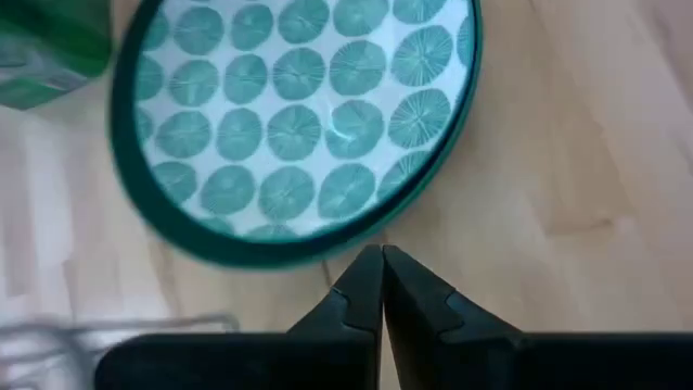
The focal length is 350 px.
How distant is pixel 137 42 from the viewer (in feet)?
0.80

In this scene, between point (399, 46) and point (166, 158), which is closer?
point (399, 46)

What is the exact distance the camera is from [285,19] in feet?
0.75

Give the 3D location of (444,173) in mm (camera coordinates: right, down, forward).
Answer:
(61, -14, 220)

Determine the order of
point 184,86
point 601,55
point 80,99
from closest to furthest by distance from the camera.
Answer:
point 601,55, point 184,86, point 80,99

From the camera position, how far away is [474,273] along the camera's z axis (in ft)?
0.68

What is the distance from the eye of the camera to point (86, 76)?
0.32 meters

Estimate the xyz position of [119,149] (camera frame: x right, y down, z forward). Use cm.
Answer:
(-15.2, -3.1, 23.6)

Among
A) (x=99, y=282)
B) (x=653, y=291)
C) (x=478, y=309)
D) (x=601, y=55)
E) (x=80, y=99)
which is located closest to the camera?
(x=478, y=309)

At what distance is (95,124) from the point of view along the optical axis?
32.1cm

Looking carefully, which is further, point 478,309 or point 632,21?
point 632,21

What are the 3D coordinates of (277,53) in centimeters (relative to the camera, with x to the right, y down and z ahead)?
(-4.5, -9.2, 23.0)

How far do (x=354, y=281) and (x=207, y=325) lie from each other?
0.721 ft

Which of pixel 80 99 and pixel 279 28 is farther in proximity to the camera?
pixel 80 99

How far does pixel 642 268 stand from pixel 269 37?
0.843 feet

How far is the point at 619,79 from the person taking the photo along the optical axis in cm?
19.8

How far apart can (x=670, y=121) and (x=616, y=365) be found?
0.726 feet

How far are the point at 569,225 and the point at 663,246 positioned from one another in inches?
1.74

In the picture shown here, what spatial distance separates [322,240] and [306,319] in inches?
5.13

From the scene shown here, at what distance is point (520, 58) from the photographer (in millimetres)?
217

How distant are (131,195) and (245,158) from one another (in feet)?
0.26

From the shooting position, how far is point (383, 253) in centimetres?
9.7

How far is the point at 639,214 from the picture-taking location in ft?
0.61
